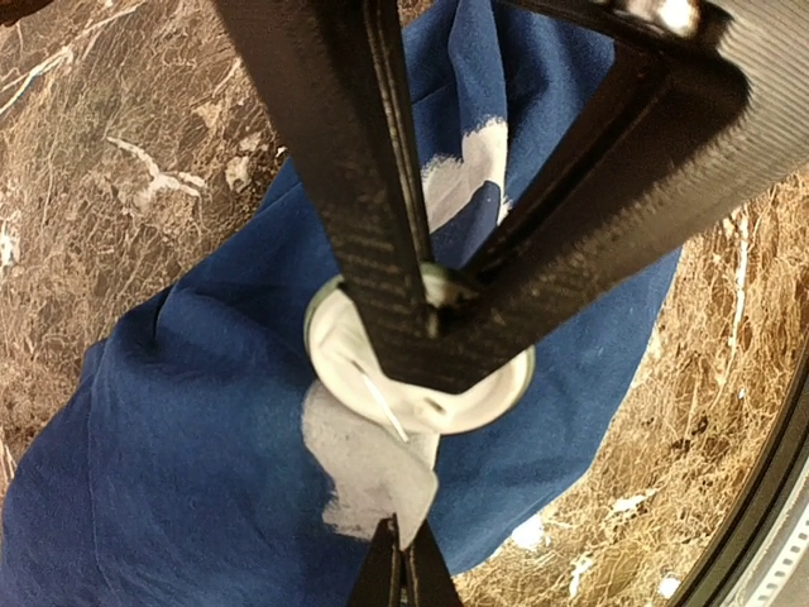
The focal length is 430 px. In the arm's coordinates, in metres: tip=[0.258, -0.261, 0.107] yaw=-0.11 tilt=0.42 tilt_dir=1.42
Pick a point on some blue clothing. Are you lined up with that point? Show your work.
Blue clothing: pixel (172, 487)
Going straight down, the gripper lands at: (398, 428)
Gap right in the image ~ -0.069 m
Gap up in the image ~ 0.000 m
Image right, in the arm's axes = (cos(yaw), sin(yaw)) = (cos(-0.11), sin(-0.11)) = (0.994, -0.110)
Image up, in the arm's axes = (-sin(yaw), cos(yaw)) = (0.110, 0.994)
Move = gap right * image right + gap up * image up = -0.069 * (0.994, -0.110) + 0.000 * (0.110, 0.994) = (-0.069, 0.008) m
Goal = tip + move = (0.258, -0.261) + (-0.069, 0.008) = (0.189, -0.253) m
Distance to move = sqrt((-0.069)**2 + 0.008**2) = 0.069 m
Lined up (within 0.02 m)? 0.069 >= 0.02, so no
